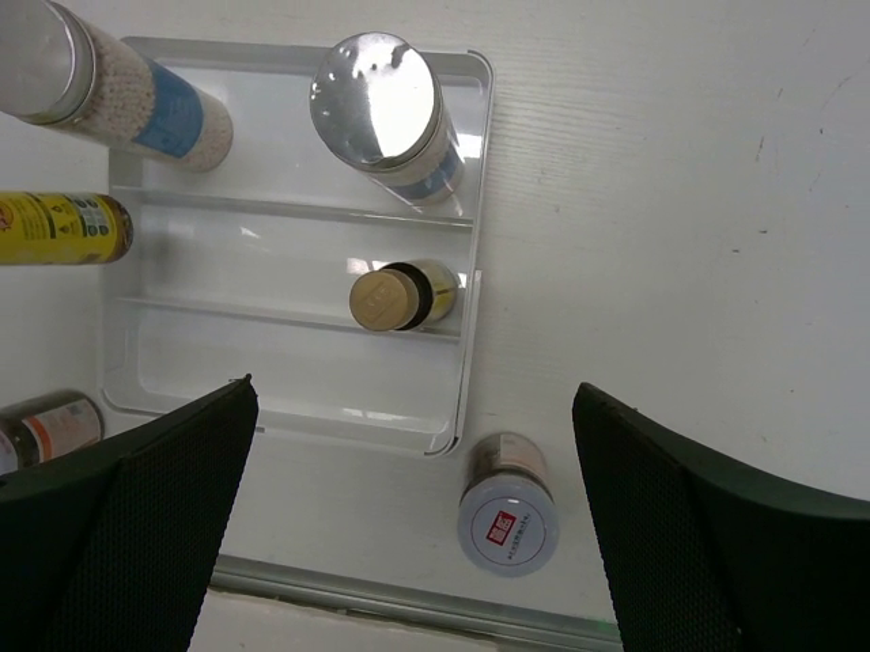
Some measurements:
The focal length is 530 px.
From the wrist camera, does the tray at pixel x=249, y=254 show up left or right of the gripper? Left.
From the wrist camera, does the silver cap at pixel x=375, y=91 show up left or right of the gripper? Left.
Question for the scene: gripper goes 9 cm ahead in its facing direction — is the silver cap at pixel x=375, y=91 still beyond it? Yes.
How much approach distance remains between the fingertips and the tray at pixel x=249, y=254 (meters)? ~0.220 m.
